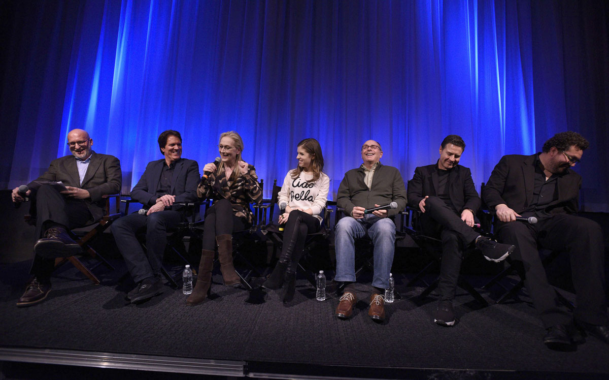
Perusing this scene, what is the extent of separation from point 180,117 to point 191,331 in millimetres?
3097

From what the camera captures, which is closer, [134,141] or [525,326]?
[525,326]

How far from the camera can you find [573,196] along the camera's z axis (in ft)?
7.91

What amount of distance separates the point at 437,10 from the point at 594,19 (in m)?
1.96

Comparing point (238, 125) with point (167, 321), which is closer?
point (167, 321)

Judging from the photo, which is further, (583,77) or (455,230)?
(583,77)

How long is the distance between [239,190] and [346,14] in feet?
10.0

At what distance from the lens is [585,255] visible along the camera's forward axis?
6.47 ft

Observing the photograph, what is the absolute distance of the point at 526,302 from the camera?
2.51 metres

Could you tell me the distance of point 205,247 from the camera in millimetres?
2354

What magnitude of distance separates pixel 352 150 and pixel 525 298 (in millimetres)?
2432

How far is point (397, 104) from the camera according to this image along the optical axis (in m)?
3.85

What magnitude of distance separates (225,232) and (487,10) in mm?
4583

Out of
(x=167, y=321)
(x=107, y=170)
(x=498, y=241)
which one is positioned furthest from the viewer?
(x=107, y=170)

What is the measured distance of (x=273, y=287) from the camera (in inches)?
89.0

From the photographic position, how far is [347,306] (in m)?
2.12

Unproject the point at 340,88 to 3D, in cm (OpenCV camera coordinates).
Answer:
(52, -144, 391)

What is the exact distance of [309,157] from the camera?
2898mm

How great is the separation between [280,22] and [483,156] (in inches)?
134

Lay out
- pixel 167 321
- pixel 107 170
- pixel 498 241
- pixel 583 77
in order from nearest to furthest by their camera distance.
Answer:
pixel 167 321, pixel 498 241, pixel 107 170, pixel 583 77

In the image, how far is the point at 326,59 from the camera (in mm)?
3938

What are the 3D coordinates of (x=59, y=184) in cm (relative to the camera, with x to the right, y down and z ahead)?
(-224, -5, 252)

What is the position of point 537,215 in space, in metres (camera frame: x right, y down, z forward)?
(2.08, 0.23, 2.46)
